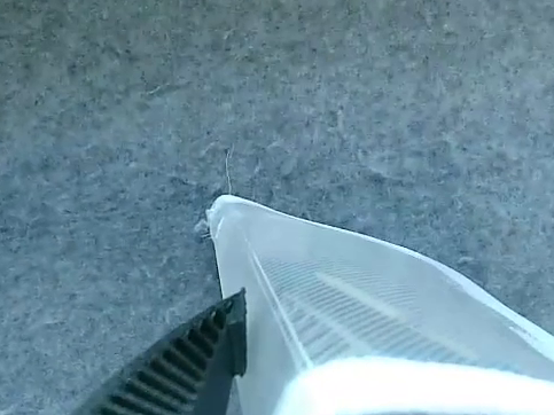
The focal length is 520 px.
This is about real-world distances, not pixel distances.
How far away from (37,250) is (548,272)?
28.6 cm

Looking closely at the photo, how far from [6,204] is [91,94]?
79 mm

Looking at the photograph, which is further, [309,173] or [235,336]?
[309,173]

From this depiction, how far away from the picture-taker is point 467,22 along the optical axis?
0.320 m

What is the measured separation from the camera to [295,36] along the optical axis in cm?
31.5

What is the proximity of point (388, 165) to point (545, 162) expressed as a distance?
0.091 m

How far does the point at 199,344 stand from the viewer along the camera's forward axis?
0.371 feet

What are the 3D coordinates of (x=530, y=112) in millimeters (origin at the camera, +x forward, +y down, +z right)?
(311, -55, 148)

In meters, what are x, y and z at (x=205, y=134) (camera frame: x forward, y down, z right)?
(0.301, -0.042, -0.041)

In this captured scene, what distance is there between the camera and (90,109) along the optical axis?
0.301 m

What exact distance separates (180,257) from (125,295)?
0.120ft

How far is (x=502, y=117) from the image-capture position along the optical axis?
1.015 ft

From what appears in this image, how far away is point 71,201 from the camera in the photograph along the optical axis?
0.291 metres

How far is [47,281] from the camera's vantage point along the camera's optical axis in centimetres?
28.2

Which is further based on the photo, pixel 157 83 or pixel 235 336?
pixel 157 83

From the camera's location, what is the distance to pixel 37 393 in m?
0.272
